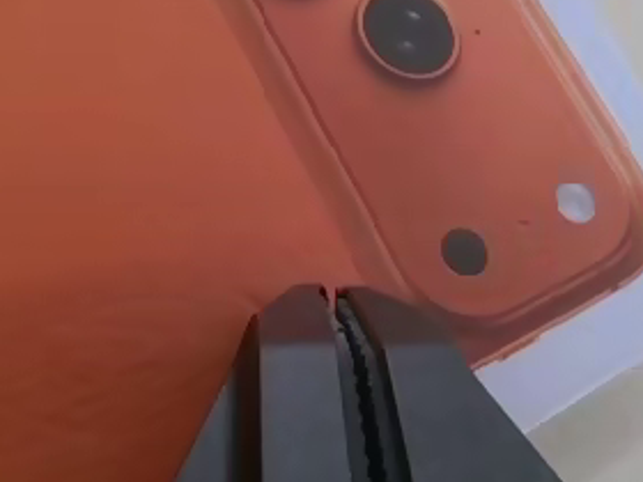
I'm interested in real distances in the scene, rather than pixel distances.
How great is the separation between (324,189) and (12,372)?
0.04 meters

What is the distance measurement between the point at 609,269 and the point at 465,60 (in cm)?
3.4

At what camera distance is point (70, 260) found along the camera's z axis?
0.317ft

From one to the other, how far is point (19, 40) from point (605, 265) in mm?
79

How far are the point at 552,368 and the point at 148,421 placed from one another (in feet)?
0.17

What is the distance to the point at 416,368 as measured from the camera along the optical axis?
0.08 metres

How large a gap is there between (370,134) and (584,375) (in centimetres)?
4.1

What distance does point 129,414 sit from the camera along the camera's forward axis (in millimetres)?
92

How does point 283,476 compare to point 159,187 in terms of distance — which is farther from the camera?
point 159,187

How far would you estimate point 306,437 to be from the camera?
0.07m

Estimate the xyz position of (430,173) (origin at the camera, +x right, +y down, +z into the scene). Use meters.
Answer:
(0.014, -0.009, 0.118)

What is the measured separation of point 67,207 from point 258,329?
29 mm

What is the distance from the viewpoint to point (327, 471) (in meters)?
0.07

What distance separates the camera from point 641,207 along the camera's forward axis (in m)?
0.13

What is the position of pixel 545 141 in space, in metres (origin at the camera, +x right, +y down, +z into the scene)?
(0.030, -0.014, 0.126)

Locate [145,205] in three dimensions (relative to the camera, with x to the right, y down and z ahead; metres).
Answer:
(-0.020, -0.004, 0.103)

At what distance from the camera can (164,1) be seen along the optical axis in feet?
0.38

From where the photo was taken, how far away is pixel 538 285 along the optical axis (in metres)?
0.12

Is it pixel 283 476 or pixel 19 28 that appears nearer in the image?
pixel 283 476

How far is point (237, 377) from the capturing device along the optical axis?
79 millimetres

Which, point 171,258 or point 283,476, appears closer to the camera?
point 283,476
